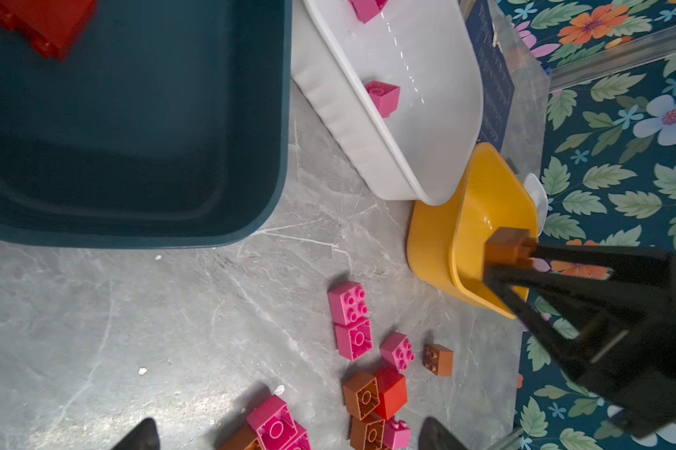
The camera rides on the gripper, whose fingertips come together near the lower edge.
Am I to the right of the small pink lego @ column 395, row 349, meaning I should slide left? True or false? False.
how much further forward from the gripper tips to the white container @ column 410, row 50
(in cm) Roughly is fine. 32cm.
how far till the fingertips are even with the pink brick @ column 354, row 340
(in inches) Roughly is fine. 7in.
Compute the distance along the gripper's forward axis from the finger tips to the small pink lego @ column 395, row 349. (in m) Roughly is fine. 0.20m.
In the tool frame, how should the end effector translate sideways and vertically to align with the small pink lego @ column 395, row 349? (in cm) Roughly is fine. Right 11cm, down 15cm.
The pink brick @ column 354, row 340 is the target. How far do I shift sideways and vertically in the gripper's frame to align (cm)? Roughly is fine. Right 6cm, down 11cm.
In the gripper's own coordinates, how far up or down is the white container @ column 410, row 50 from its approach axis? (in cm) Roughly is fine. Up 14cm.
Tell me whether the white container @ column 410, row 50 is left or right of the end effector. Right.
